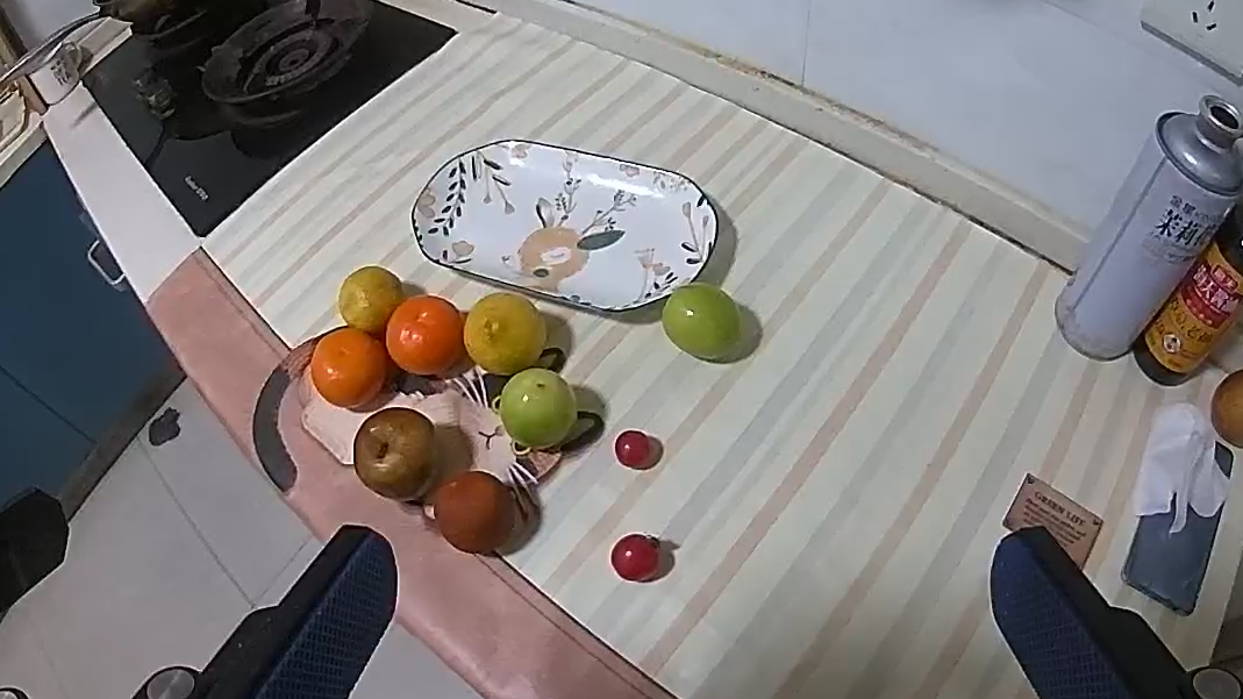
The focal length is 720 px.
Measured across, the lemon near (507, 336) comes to 2.4 inches.
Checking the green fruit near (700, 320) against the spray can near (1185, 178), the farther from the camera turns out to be the green fruit.
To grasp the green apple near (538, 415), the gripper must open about 2.1 inches.
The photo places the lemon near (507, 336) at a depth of 19.8 inches.
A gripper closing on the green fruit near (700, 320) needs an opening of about 2.3 inches.
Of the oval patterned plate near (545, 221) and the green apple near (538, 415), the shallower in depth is the green apple.
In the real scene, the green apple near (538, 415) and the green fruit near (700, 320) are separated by 5.2 inches, point to point.
